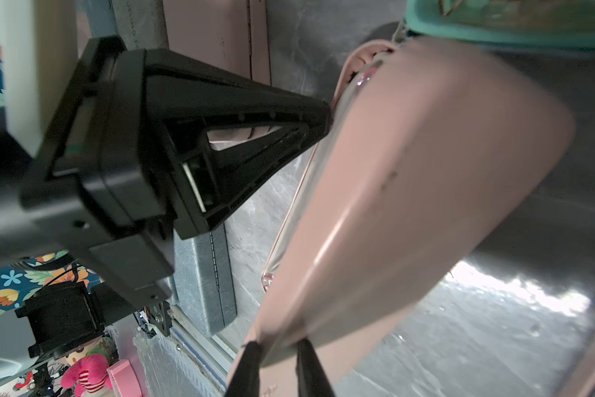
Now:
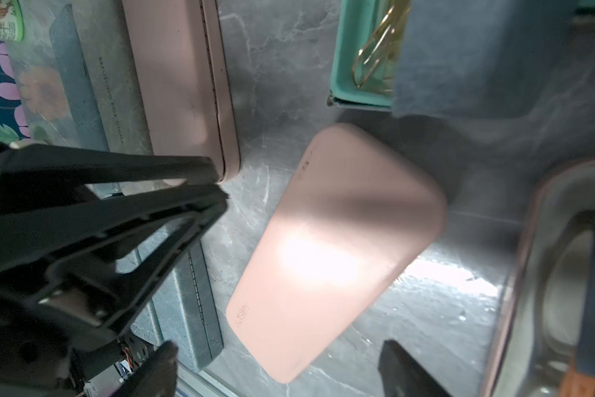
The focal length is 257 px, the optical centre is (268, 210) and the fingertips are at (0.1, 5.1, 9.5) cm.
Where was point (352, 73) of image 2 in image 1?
out of view
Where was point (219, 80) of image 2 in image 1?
[256, 13]
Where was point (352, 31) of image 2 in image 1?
out of view
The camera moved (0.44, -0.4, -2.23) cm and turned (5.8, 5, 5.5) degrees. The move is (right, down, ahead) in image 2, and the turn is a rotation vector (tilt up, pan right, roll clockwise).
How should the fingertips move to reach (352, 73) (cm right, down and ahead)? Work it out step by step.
In image 1: out of view, so can't triangulate
Estimated depth: about 12.4 cm
Right of the camera: about 4.1 cm
Down from the camera: about -6.2 cm
From the fingertips = (right, down, depth) - fingertips = (4.1, -6.2, 12.4) - (0.1, 5.1, 9.5) = (4.0, -11.3, 2.9) cm
Would the fingertips close on that exact spot? no
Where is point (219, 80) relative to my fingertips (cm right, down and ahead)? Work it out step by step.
In image 1: (256, 13)
Lens distortion: small
With the camera's turn undone = (256, 13) rotated by (-5.8, -5, -5.5) degrees = (218, 53)
Disparity in y = 53 - 80 = -27 px
Pixels from centre = 53 - 210 = -157 px
Depth = (focal length * move down - pixels from centre * move ahead) / disparity = (257 * (-0.4) - (-157) * (-2.23)) / (-27) = (-102.8 - 350.11) / (-27) = -452.91 / (-27) = 16.8 cm
Right of the camera: about -3.2 cm
Down from the camera: about -7.9 cm
From the fingertips = (right, down, depth) - fingertips = (-3.2, -7.9, 16.8) - (0.1, 5.1, 9.5) = (-3.3, -13.0, 7.3) cm
Would the fingertips close on that exact spot? no
